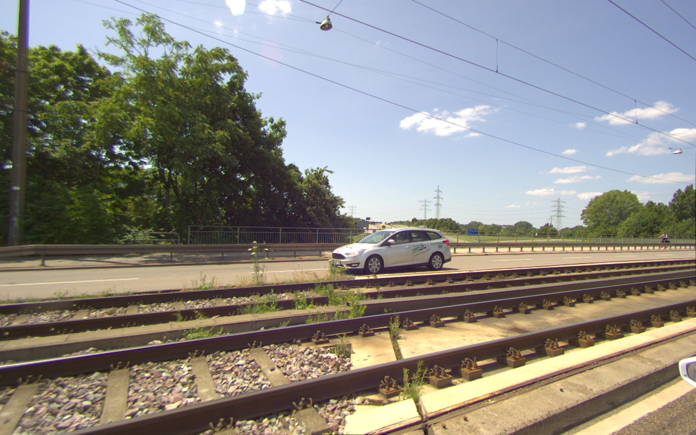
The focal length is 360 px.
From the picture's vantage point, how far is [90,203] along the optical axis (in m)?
16.2

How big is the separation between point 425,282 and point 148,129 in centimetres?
1335

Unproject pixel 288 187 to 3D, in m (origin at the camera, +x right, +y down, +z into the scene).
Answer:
(-4.32, -2.16, 24.65)

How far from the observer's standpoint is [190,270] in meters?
11.9

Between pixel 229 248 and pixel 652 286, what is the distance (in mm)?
14360

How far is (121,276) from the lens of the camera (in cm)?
1032

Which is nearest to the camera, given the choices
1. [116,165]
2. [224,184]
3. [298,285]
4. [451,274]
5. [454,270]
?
[298,285]

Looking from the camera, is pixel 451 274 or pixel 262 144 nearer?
pixel 451 274

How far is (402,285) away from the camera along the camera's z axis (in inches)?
346

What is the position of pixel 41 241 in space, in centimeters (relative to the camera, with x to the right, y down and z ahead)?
(-1280, 86, 1477)

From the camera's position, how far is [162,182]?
24.6 meters

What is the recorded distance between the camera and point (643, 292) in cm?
853

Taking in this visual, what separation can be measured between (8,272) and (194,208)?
9.73 m

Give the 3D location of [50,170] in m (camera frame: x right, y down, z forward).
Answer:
(-15.85, -2.54, 18.83)

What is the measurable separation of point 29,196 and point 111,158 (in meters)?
6.95

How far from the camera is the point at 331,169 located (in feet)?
81.3

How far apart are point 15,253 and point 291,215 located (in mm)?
14937

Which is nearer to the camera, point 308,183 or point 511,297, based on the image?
point 511,297

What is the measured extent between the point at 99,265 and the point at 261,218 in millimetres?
12249

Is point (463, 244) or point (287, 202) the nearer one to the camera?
point (463, 244)

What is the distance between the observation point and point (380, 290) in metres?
7.81

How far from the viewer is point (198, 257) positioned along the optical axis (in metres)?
15.1

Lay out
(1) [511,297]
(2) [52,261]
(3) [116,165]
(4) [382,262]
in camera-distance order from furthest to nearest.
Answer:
1. (3) [116,165]
2. (2) [52,261]
3. (4) [382,262]
4. (1) [511,297]
